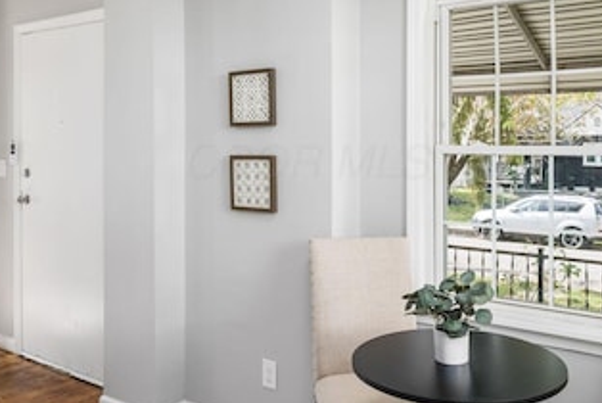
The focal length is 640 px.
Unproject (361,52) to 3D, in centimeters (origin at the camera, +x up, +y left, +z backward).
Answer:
(68, -28, -287)

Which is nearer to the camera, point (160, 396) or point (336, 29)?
point (336, 29)

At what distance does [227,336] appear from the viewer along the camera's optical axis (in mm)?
3180

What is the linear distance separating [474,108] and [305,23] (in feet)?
2.70

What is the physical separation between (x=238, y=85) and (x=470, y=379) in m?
1.73

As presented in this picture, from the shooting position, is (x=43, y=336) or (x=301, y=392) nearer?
(x=301, y=392)

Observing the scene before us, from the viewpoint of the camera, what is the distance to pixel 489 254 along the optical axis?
271cm

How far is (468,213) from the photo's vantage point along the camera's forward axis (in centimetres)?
275

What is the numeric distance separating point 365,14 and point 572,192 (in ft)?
3.88

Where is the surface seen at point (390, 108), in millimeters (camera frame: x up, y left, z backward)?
(417, -398, -2804)

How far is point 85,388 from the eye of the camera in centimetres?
377

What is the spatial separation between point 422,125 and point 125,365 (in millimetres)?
1927

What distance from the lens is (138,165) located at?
10.4 feet

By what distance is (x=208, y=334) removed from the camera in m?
3.25

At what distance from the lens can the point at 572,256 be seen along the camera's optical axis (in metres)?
2.50

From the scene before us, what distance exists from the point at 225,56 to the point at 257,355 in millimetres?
1444

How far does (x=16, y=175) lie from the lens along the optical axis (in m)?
4.22

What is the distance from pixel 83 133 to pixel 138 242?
3.28ft

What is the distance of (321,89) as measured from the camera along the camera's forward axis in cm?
276

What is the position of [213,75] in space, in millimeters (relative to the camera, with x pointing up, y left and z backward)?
(624, 430, -3112)

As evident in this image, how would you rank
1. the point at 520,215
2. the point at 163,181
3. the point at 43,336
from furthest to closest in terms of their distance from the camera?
the point at 43,336 → the point at 163,181 → the point at 520,215

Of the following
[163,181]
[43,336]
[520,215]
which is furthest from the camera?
[43,336]

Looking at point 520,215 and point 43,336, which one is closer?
point 520,215
